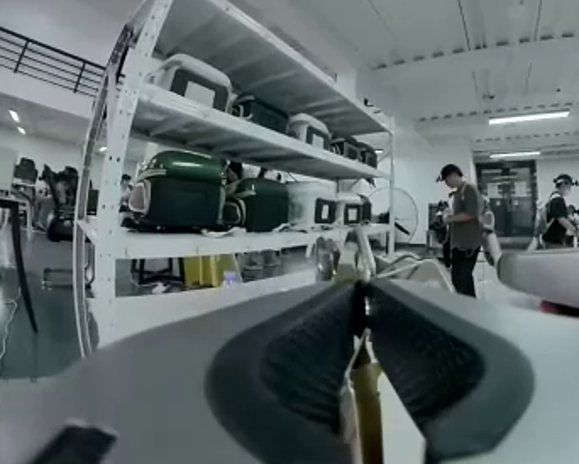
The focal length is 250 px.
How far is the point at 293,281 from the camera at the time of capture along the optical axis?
71.44 inches

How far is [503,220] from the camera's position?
412.1 cm

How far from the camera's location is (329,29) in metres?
1.859

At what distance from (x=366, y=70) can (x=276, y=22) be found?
1.310 m

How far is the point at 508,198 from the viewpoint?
3.961 meters

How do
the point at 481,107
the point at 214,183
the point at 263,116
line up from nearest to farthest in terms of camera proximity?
the point at 214,183 < the point at 263,116 < the point at 481,107

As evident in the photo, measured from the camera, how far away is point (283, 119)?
47.76 inches

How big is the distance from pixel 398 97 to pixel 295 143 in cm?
307.9

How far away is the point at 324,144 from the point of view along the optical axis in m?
1.473

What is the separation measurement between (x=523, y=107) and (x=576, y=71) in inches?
50.44

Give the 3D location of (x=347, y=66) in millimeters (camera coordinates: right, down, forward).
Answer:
(532, -1656, 2177)

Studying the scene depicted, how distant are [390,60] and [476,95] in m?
1.635

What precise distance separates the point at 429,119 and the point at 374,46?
238.2 cm

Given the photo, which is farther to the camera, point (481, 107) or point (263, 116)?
point (481, 107)

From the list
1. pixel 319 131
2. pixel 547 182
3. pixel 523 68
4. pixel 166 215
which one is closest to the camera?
pixel 166 215

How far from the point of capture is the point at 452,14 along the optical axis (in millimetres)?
1345

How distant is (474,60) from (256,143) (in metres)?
2.526

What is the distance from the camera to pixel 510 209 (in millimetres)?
3987

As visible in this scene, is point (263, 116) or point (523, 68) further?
point (523, 68)

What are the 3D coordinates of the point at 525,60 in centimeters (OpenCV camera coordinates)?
(232.1, -161.4, 144.3)

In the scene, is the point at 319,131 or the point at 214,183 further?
the point at 319,131

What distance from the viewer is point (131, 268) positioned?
268.7 cm

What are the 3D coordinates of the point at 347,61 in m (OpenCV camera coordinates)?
(0.524, -1.693, 2.138)
